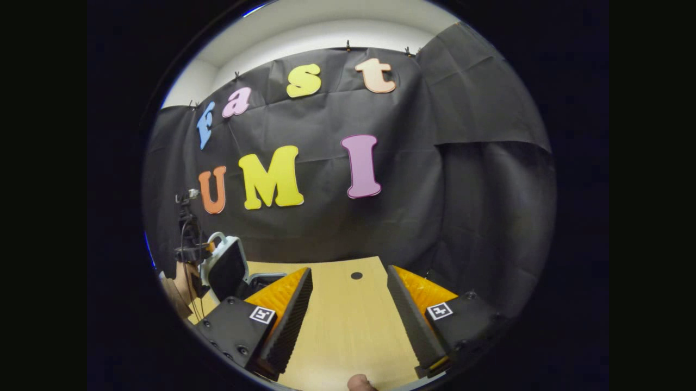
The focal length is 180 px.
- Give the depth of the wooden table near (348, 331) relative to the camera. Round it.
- 19 in
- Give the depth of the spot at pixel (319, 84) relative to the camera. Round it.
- 26 in
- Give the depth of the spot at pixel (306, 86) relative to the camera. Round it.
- 26 in
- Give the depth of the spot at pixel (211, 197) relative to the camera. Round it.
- 33 in
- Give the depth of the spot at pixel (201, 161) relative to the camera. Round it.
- 31 in
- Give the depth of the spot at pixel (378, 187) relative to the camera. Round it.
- 31 in
